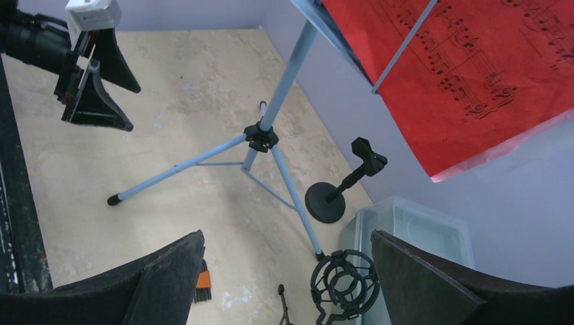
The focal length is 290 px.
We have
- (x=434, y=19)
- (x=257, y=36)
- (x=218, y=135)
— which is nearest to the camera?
(x=434, y=19)

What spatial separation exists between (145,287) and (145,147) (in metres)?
0.64

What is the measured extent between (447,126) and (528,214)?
478mm

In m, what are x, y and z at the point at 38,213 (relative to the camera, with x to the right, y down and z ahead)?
(-0.456, 0.086, 0.522)

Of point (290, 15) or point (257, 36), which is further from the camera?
point (257, 36)

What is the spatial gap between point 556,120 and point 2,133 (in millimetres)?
816

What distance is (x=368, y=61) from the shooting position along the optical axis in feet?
0.73

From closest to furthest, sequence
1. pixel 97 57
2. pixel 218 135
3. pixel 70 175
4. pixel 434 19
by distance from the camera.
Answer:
pixel 434 19
pixel 97 57
pixel 70 175
pixel 218 135

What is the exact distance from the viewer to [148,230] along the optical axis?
0.57 m

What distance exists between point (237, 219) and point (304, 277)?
0.20 m

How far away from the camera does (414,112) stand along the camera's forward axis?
203 millimetres

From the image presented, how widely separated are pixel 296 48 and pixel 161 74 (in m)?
0.53

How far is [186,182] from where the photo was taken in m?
0.65

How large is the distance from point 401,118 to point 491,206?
49.1cm

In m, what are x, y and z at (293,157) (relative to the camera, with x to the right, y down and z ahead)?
(0.003, -0.023, 0.795)

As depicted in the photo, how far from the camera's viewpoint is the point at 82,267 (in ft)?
1.66

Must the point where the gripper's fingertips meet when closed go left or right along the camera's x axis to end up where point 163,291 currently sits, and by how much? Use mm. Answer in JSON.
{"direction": "left", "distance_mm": 40}

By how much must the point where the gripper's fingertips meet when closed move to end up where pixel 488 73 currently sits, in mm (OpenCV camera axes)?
(118, -90, 25)

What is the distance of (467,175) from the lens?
23.41 inches

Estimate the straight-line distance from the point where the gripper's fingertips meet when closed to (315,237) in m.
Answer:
0.51

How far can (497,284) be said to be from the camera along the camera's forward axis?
7.2 cm

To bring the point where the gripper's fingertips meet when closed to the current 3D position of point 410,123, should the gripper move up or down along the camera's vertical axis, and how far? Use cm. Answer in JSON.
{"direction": "up", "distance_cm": 6.6}

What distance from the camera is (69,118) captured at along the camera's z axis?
38.2 cm

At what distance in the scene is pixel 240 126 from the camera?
2.566ft

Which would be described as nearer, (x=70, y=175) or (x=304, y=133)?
(x=70, y=175)

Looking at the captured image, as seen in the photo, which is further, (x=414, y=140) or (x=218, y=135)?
(x=218, y=135)

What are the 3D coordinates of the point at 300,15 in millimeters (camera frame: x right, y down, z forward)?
(26, -448, 873)
